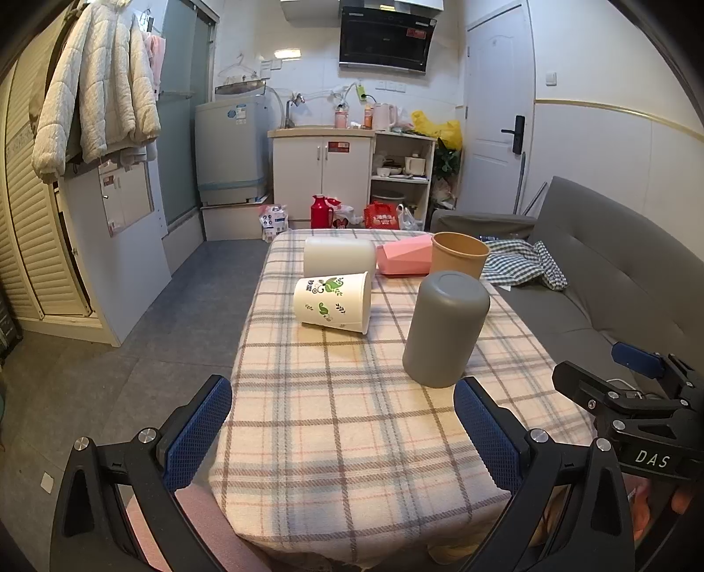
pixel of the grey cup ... [447, 328]
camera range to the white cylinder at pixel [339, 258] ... 37.5 centimeters.
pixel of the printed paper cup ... [332, 302]
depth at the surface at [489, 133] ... 144.4 centimeters.
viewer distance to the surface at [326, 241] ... 38.1 centimeters.
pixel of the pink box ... [403, 260]
